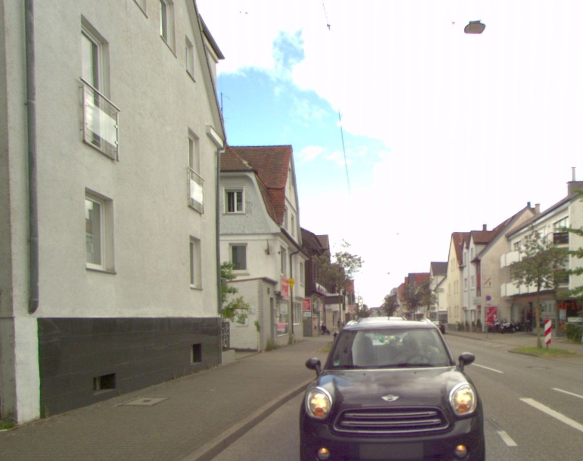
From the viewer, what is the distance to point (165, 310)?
11452mm

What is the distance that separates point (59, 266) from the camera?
26.7ft

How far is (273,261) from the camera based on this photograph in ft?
81.3

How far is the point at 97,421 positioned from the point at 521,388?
28.2 feet

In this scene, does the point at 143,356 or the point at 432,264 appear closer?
the point at 143,356

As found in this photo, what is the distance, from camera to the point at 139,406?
8813 mm

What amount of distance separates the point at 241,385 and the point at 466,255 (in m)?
44.9

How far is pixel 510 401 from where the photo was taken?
7941 millimetres

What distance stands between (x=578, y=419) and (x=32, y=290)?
8.39 m

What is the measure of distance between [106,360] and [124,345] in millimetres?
720

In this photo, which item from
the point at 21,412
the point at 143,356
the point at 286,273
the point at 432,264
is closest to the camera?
the point at 21,412

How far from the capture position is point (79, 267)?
8.58 metres

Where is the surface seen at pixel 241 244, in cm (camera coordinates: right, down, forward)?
(-235, 87, 2526)

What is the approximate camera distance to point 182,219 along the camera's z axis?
1300 cm

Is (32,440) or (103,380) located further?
(103,380)

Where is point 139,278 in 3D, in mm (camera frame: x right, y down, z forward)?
(-3058, 1083, 10506)

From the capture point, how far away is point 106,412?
8.31 meters

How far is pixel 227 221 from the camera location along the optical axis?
83.5 feet

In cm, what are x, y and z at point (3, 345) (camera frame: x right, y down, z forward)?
(-375, 160, 685)

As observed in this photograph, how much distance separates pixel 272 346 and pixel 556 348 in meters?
13.9

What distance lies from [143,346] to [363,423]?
7.70m

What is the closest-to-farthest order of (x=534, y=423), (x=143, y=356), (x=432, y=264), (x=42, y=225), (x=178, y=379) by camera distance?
(x=534, y=423) < (x=42, y=225) < (x=143, y=356) < (x=178, y=379) < (x=432, y=264)

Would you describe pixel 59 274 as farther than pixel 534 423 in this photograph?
Yes
